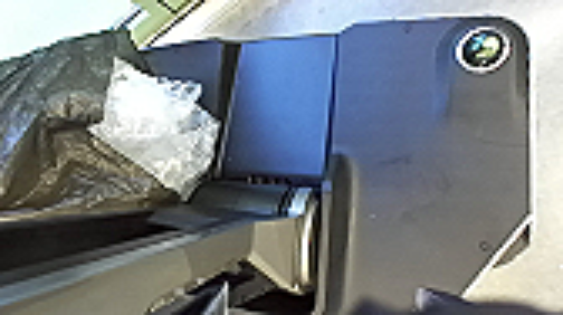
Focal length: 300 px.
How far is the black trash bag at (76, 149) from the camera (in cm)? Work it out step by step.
Actual size: about 17.5 cm
Opposite edges: (56, 45), (89, 213)
Apparent size = sqrt((89 - 56)^2 + (213 - 45)^2) = 171 px
Depth = focal length * actual size / apparent size = 300 * 17.5 / 171 = 30.7 cm
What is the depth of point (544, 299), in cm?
54.1
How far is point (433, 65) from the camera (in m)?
0.370
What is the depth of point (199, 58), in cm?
51.7
